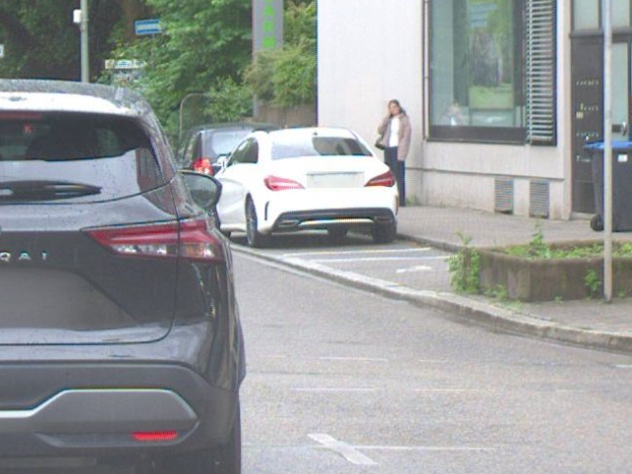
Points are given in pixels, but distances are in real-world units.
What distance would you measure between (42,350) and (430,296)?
63.9 ft

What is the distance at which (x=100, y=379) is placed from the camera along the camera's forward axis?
35.1 feet

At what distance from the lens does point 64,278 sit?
10.7 m

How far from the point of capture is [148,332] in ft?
35.3

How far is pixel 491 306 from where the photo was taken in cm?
2891

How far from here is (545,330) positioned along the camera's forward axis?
26350mm

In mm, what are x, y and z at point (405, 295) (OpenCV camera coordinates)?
(805, 522, 30543)

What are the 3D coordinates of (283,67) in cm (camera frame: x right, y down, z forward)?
(-59, -305, 6095)

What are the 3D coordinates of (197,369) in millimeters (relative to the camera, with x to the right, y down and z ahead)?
(-379, 418, 10726)

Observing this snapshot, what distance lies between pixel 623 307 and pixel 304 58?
32013mm

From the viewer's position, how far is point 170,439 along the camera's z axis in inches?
425

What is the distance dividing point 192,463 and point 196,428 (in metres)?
0.53

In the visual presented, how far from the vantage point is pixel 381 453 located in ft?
47.4

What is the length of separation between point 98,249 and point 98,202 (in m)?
0.16

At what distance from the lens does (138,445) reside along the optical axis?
10780mm

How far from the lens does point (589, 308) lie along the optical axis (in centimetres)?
2717

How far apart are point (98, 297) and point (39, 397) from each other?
37cm

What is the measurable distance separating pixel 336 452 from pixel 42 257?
4.00m
